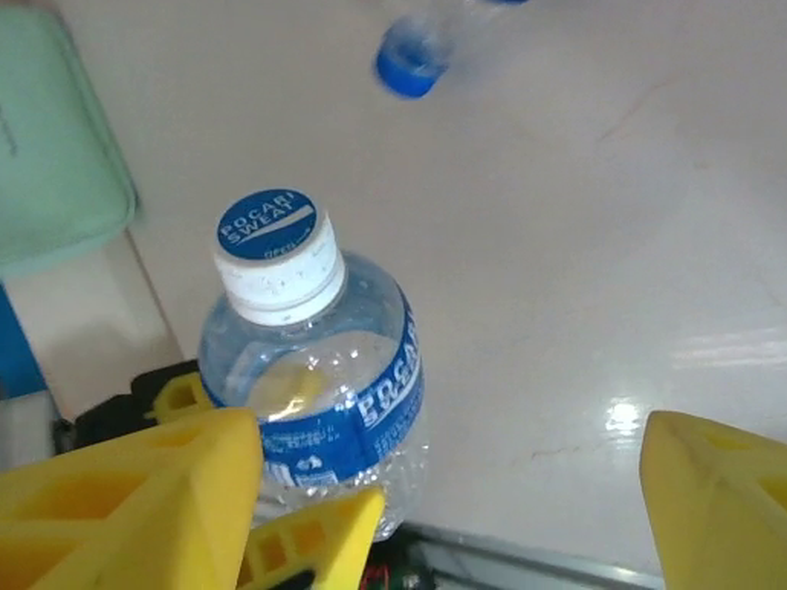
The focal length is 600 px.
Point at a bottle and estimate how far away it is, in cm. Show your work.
Pixel: (309, 337)
Edge pixels: (201, 373), (419, 358)
Span in the image = sqrt((419 - 201)^2 + (373 - 358)^2) = 219 px
Actual span: about 6.1 cm
Depth = focal length * actual span / span in the image = 600 * 6.1 / 219 = 16.7 cm
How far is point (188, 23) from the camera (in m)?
0.459
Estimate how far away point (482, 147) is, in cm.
29.7
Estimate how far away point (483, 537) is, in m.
0.400
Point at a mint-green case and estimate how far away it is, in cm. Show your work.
Pixel: (43, 181)
Edge pixels: (45, 12), (45, 263)
Span in the image = 263 - 12 = 251 px
Actual span: about 26.6 cm
Depth = focal length * actual span / span in the image = 600 * 26.6 / 251 = 63.6 cm
